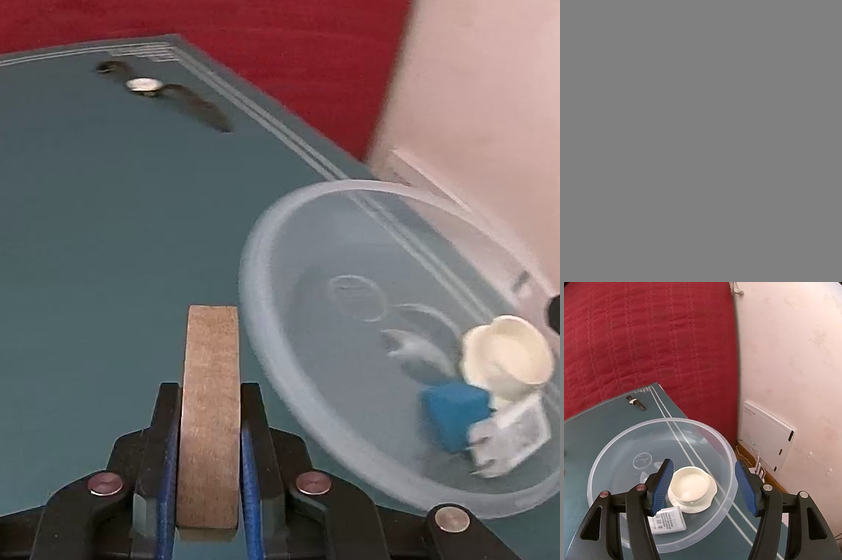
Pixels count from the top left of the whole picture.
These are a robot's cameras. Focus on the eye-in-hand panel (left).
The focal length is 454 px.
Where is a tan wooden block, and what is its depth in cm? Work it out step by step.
Pixel: (208, 409)
Edges: (180, 423), (240, 423)
Apparent size = 240 - 180 = 60 px
Actual size ≈ 1.4 cm
Distance = focal length × actual size / apparent size = 454 × 1.4 / 60 = 10.6 cm
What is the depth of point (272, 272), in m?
0.23
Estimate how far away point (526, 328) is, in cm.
23.1
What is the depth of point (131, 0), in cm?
50.5
